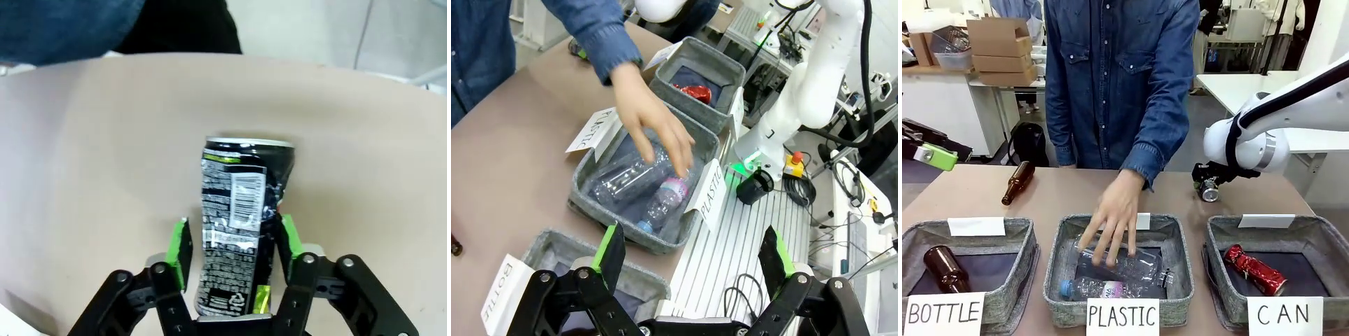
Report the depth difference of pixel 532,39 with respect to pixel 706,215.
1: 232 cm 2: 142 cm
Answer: 2: 142 cm
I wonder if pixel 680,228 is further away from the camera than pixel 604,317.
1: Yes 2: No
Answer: 1: Yes
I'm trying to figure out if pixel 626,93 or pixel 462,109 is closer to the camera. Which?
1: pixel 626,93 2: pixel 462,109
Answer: 1: pixel 626,93
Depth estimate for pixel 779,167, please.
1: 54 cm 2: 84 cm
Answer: 2: 84 cm
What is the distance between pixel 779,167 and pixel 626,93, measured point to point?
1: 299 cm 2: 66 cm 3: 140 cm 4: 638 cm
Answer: 2: 66 cm
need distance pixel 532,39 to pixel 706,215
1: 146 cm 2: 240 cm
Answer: 2: 240 cm
